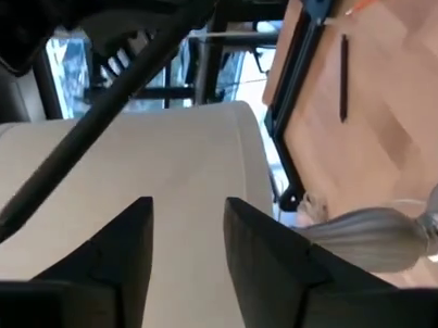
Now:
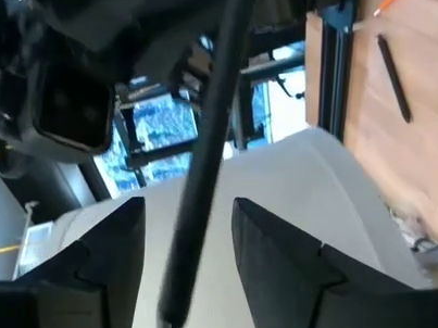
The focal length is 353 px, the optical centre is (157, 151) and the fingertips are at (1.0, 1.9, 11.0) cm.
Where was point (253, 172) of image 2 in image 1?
[173, 131]
